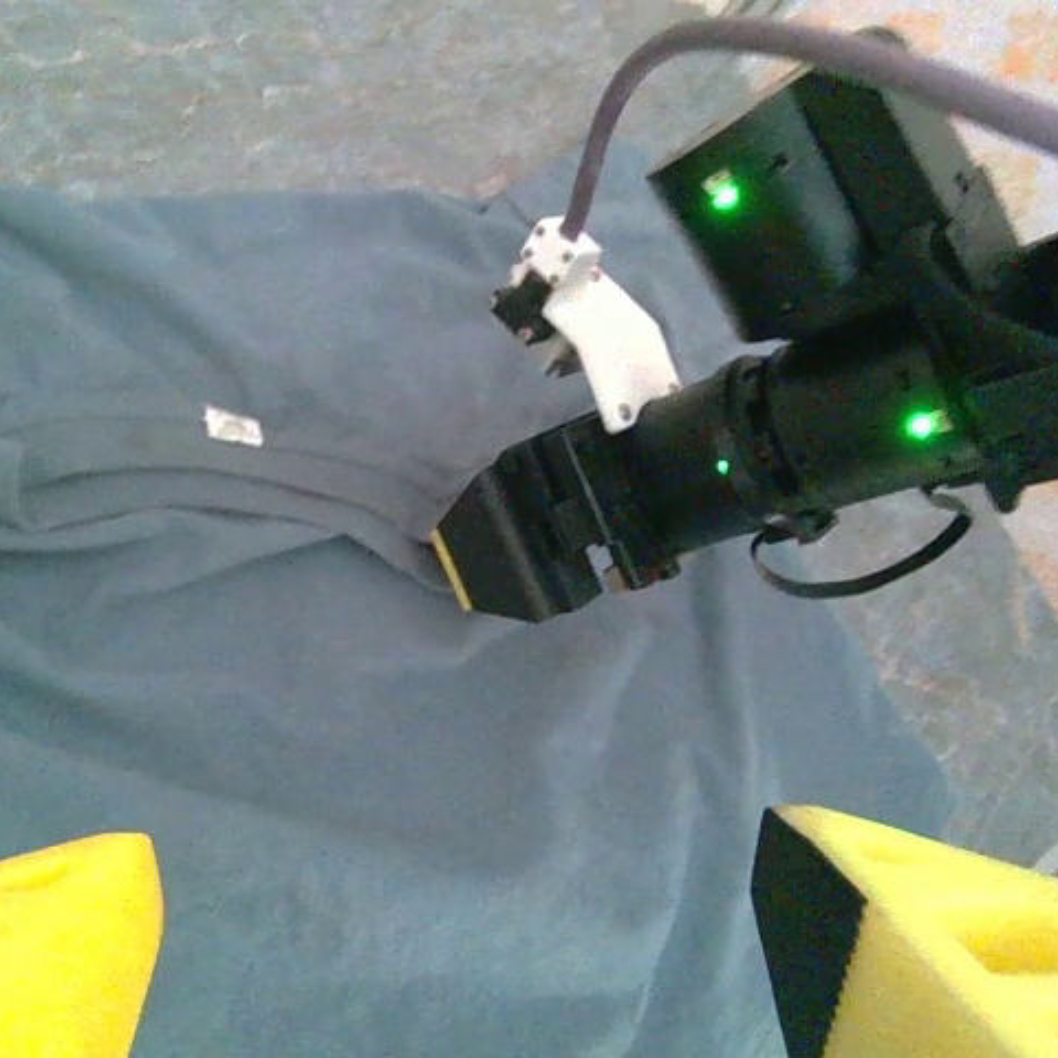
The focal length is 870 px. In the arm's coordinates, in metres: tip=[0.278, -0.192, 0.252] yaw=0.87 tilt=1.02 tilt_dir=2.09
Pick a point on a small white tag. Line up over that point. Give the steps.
Small white tag: pixel (225, 428)
Spot straight below the gripper: (107, 937)
Offset right in the image ≈ 0.016 m
Offset up in the image ≈ 0.199 m
Image right, in the arm's axes = (cos(yaw), sin(yaw)) = (cos(0.87), sin(0.87)) = (0.645, 0.764)
Image up, in the arm's axes = (-sin(yaw), cos(yaw)) = (-0.764, 0.645)
Move = offset right · image right + offset up · image up = 0.016 · (0.645, 0.764) + 0.199 · (-0.764, 0.645) = (-0.142, 0.141) m
New position = tip + move = (0.278, -0.192) + (-0.142, 0.141) = (0.136, -0.051) m
Distance to move = √((-0.142)² + 0.141²) = 0.200 m
Lined up to begin with (within 0.02 m)? 0.200 ≥ 0.02, so no
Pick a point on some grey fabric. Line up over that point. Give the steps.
Grey fabric: pixel (54, 616)
Spot straight below the gripper: (107, 937)
Offset right in the image ≈ -0.035 m
Offset up in the image ≈ 0.105 m
Image right, in the arm's axes = (cos(yaw), sin(yaw)) = (cos(0.87), sin(0.87)) = (0.645, 0.764)
Image up, in the arm's axes = (-sin(yaw), cos(yaw)) = (-0.764, 0.645)
Move = offset right · image right + offset up · image up = -0.035 · (0.645, 0.764) + 0.105 · (-0.764, 0.645) = (-0.103, 0.041) m
New position = tip + move = (0.278, -0.192) + (-0.103, 0.041) = (0.175, -0.151) m
Distance to move = √((-0.103)² + 0.041²) = 0.111 m
Lined up to begin with (within 0.02 m)? 0.111 ≥ 0.02, so no
